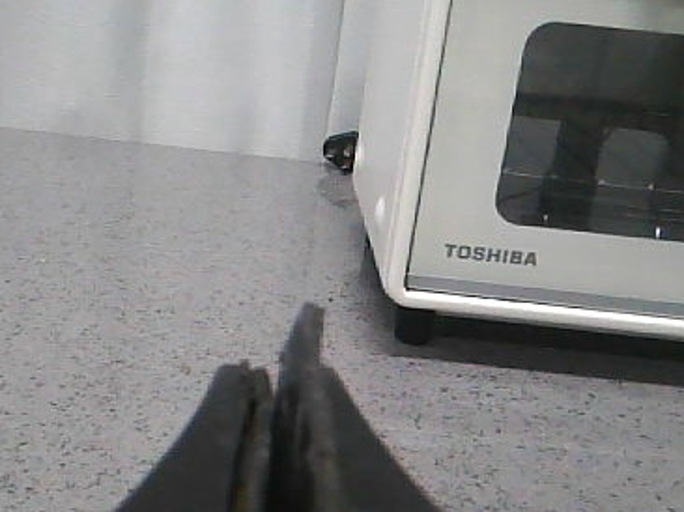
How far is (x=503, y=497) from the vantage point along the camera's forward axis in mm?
326

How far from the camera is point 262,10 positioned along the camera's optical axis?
0.742 meters

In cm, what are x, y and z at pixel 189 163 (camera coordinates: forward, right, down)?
(73.7, -12.4, -7.5)

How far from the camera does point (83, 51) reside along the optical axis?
2.430ft

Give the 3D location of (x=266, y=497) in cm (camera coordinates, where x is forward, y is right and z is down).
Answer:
(10.3, -0.8, 2.7)

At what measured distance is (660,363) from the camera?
0.459 metres

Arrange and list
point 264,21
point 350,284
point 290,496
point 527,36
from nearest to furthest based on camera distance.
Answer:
1. point 290,496
2. point 527,36
3. point 350,284
4. point 264,21

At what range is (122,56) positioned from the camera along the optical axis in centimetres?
74.5

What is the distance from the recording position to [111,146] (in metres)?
0.758

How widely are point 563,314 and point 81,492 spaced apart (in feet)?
0.732

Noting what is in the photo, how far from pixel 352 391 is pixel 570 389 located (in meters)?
0.103

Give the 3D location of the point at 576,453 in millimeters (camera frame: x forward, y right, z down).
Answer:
(364, 90, 76)

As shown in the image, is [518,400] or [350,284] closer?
[518,400]

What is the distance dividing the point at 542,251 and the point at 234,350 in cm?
14.4

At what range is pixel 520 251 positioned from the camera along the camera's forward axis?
41.0 cm

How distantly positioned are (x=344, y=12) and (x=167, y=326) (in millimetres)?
406

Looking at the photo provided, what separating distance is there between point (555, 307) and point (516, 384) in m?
0.038

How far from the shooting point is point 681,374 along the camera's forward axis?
1.478ft

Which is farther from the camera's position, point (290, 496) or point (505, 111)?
point (505, 111)

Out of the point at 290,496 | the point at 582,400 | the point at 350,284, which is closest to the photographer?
the point at 290,496

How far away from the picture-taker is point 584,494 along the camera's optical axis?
0.336 meters

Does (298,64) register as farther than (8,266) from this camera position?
Yes

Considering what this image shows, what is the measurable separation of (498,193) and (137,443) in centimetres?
18.5
